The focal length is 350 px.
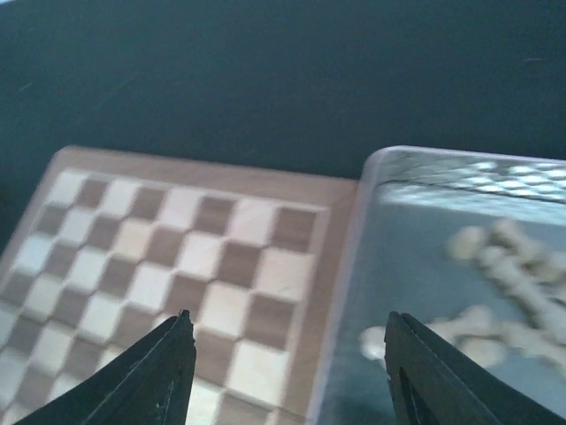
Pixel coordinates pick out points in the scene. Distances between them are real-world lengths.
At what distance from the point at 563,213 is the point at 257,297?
0.618ft

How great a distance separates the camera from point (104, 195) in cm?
28.6

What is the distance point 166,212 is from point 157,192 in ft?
0.069

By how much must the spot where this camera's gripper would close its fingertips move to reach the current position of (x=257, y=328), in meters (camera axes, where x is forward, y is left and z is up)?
(0.112, 0.016, -0.036)

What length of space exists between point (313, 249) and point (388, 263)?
50 mm

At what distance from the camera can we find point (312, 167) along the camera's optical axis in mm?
266

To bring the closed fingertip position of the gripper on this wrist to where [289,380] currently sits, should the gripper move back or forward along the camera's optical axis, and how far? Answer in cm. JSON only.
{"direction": "forward", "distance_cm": 9.6}

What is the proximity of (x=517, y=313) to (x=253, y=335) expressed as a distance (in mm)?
150

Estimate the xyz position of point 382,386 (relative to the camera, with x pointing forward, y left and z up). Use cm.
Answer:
(19.5, -5.9, -9.8)

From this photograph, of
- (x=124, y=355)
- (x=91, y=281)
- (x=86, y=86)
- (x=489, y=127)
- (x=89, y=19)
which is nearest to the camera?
(x=124, y=355)

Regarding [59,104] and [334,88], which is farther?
[59,104]

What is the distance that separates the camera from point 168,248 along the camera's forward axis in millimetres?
248

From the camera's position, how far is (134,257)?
0.832ft

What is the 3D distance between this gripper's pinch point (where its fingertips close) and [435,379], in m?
0.041

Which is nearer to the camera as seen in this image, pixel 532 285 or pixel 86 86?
pixel 532 285

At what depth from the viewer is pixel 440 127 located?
0.812ft

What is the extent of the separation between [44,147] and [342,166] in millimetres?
326

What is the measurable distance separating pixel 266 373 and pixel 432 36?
0.281 metres

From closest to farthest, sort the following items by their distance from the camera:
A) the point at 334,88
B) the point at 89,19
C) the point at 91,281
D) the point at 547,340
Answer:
the point at 547,340
the point at 91,281
the point at 334,88
the point at 89,19

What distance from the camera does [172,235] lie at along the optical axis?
0.251 meters

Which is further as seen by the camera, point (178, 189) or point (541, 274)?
point (178, 189)

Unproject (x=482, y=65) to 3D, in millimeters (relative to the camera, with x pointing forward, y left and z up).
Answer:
(256, -152, 111)

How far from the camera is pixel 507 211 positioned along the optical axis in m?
0.211

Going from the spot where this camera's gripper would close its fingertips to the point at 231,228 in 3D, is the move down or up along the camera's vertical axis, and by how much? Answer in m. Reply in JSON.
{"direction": "up", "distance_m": 0.023}

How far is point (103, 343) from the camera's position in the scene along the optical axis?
0.234 metres

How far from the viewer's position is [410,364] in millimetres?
76

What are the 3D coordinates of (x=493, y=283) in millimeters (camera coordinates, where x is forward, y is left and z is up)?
(199, -124, -41)
